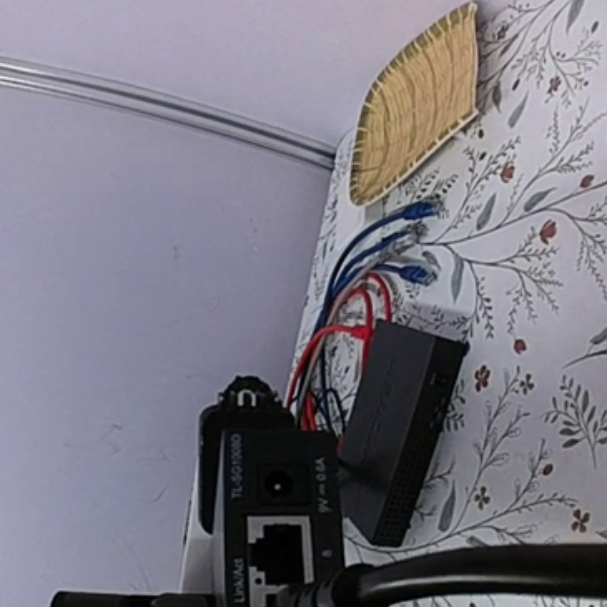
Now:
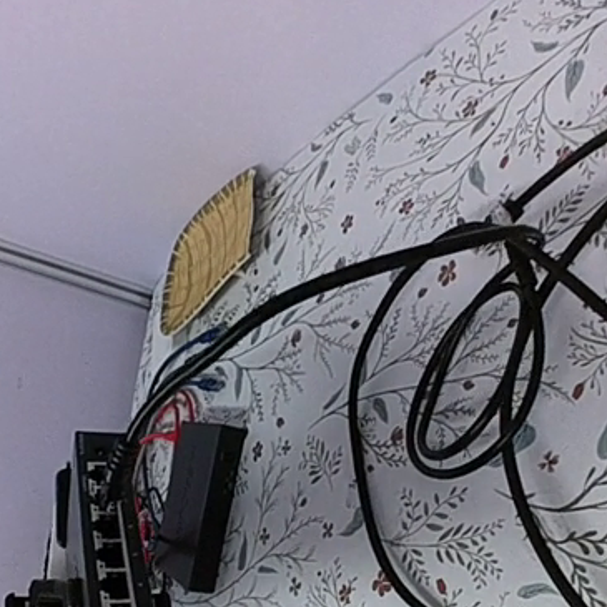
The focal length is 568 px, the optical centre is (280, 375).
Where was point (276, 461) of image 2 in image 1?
[510, 399]
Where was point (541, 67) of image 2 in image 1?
out of view
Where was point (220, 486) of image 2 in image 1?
[426, 416]
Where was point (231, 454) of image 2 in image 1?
[446, 377]
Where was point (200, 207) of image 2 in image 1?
[400, 49]
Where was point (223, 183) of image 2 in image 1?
[432, 20]
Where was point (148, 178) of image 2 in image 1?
[334, 12]
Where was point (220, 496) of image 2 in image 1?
[425, 429]
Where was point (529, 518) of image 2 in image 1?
out of view
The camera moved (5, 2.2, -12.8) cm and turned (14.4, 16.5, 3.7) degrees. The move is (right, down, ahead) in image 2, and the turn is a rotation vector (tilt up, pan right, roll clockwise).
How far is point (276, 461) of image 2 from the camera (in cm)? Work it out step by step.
In image 1: (510, 399)
Lens distortion: too large to triangulate
Estimated depth ≈ 46.9 cm
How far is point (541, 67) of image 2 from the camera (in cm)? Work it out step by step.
In image 1: out of view, so can't triangulate
Estimated depth ≈ 31.4 cm
